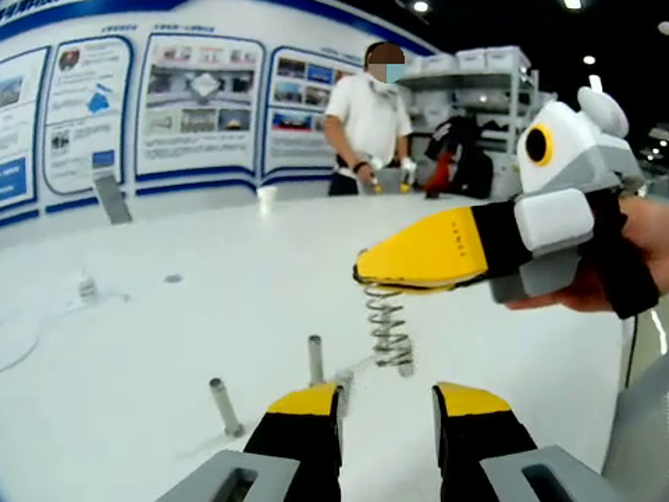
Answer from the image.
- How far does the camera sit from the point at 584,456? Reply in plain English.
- The distance between the lens and the point at 584,456 is 0.4 feet.
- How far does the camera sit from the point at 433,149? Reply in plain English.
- The distance between the lens and the point at 433,149 is 7.5 feet.
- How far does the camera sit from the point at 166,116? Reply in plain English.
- The distance between the lens and the point at 166,116 is 5.5 feet.
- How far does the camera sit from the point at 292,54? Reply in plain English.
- The distance between the lens and the point at 292,54 is 6.8 feet.
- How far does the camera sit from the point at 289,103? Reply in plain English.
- The distance between the lens and the point at 289,103 is 7.4 feet.
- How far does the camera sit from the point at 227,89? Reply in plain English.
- The distance between the lens and the point at 227,89 is 6.2 feet.
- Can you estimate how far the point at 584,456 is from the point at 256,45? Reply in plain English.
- The direct distance between the point at 256,45 and the point at 584,456 works out to 8.7 feet.
